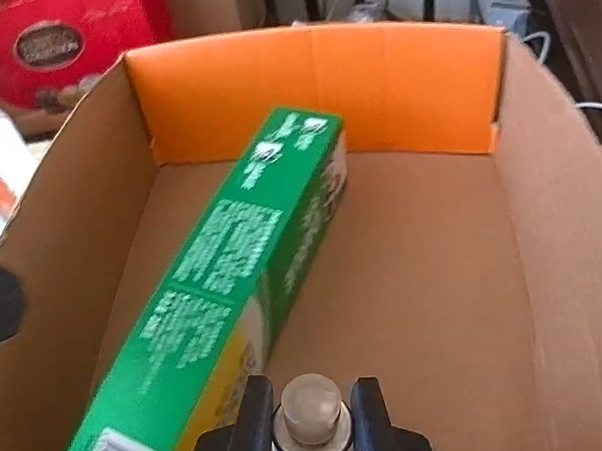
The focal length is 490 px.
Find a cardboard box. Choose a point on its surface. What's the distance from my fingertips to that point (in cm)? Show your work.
Where the fingertips would meet: at (312, 398), depth ≈ 12.9 cm
Cardboard box: at (210, 326), depth ≈ 19.1 cm
Forward = object depth - fingertip depth = 19.1 - 12.9 = 6.2 cm
Right of the fingertips ≈ -4.0 cm
Down from the fingertips ≈ -1.2 cm
Distance = sqrt(forward^2 + right^2 + down^2) = sqrt(6.2^2 + (-4.0)^2 + (-1.2)^2) = 7.5 cm
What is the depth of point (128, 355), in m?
0.19
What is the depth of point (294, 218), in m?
0.23
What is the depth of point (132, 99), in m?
0.29
